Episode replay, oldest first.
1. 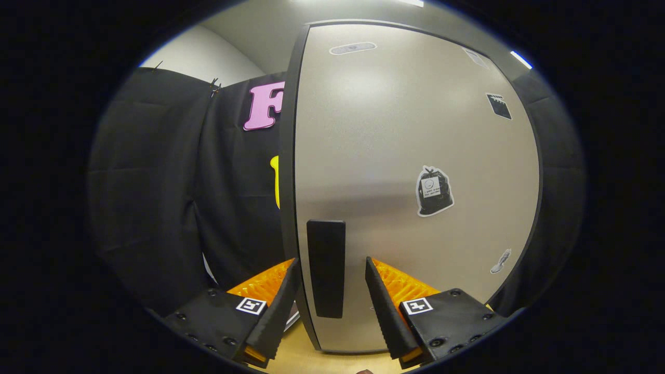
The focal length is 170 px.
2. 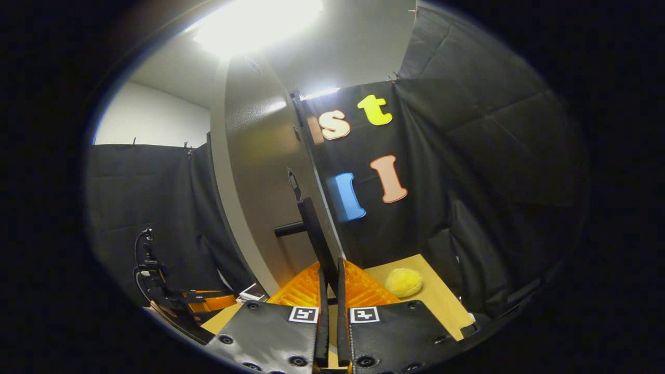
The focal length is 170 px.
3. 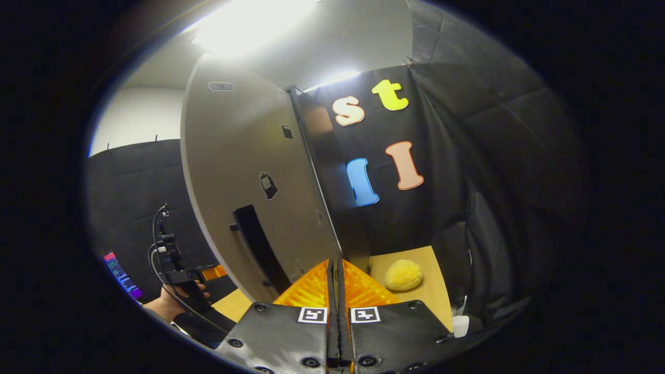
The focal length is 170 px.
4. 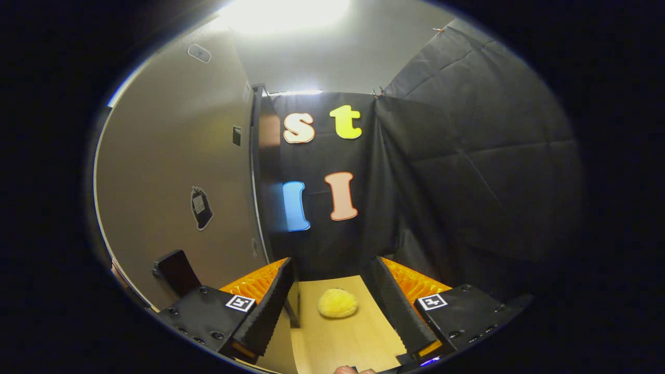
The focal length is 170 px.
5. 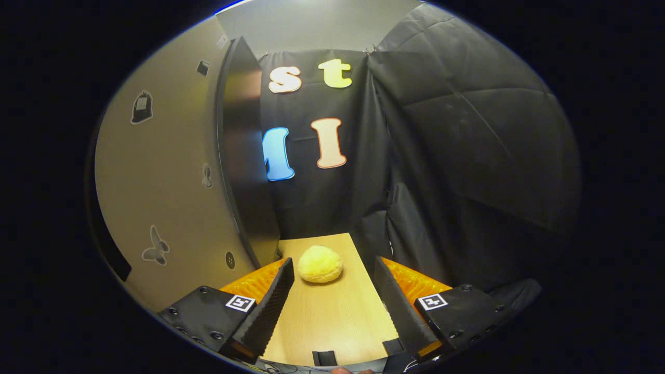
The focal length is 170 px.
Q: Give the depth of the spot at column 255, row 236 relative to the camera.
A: 34.8 cm
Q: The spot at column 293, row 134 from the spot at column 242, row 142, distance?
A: 37.7 cm
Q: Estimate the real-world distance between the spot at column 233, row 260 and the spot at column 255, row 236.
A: 10.4 cm
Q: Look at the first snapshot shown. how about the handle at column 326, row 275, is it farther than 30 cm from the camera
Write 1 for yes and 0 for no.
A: 0
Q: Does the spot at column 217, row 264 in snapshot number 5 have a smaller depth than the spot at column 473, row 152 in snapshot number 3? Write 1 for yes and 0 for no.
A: 1
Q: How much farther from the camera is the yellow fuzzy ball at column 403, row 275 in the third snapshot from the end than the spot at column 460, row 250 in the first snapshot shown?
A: 33.4 cm
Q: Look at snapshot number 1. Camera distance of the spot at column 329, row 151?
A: 14.6 cm
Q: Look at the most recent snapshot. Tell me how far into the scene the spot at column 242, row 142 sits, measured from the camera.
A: 33.9 cm
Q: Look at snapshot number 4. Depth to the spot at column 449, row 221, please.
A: 47.7 cm
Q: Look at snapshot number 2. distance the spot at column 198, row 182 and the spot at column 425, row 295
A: 149.5 cm
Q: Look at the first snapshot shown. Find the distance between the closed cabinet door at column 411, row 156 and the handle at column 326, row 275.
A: 14.4 cm
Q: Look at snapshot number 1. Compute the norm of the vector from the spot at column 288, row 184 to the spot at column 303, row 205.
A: 2.7 cm
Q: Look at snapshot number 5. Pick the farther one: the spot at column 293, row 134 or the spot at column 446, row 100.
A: the spot at column 293, row 134
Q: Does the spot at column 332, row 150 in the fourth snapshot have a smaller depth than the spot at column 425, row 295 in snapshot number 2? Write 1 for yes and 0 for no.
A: 0
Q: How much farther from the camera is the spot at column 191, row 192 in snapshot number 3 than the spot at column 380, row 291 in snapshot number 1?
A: 3.0 cm
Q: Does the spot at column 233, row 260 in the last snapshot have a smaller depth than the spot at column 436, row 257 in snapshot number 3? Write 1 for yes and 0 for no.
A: 1
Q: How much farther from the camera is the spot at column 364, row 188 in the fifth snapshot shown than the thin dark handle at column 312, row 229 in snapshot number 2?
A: 64.1 cm
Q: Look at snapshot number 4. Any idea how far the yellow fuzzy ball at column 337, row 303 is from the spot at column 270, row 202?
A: 43.3 cm
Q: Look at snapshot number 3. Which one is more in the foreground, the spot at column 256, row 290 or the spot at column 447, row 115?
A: the spot at column 256, row 290
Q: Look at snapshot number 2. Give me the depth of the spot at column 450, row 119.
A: 49.0 cm
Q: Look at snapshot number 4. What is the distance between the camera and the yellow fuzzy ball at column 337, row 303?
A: 44.0 cm
